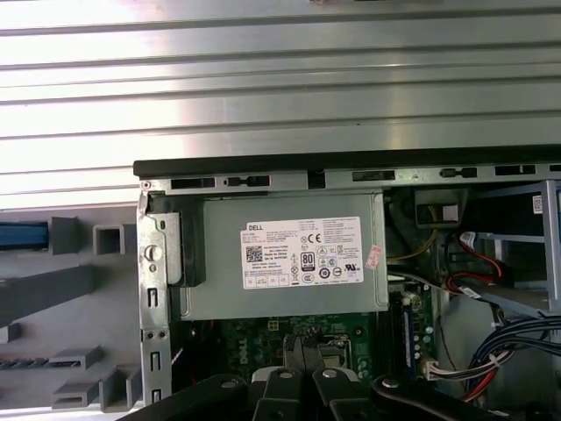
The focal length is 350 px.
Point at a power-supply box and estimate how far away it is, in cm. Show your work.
Pixel: (280, 254)
Endpoints: (279, 196), (285, 315)
Size in pixels = √((285 − 279)² + (315 − 196)²) = 119 px
Actual size ≈ 7.5 cm
Depth = focal length × actual size / size in pixels = 350 × 7.5 / 119 = 22.1 cm
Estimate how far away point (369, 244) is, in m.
0.223
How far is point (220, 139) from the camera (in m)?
0.381
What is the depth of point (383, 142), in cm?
38.6
